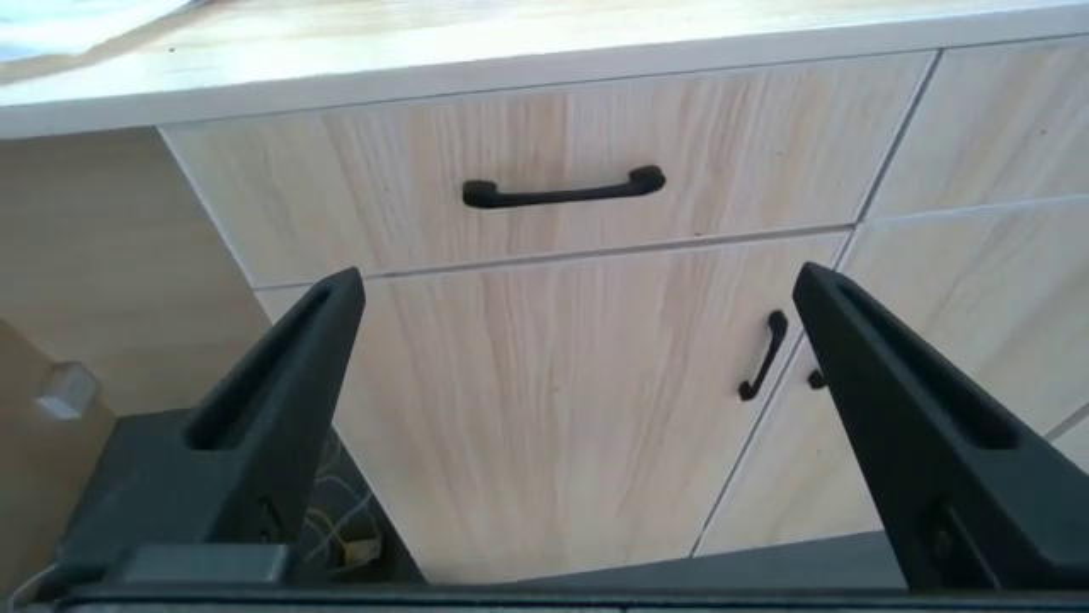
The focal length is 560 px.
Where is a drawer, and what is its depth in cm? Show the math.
Pixel: (330, 184)
Opposite edges: (208, 207), (893, 133)
Span in the image = √((893 − 208)² + (207 − 133)²) = 689 px
Physical span ≈ 46.4 cm
Distance from the camera = focal length × physical span / span in the image = 560 × 46.4 / 689 = 37.7 cm
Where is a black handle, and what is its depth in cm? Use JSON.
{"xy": [482, 196], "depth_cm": 35.5}
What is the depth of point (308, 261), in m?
0.392
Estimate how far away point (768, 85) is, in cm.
34.4
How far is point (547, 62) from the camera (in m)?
0.305
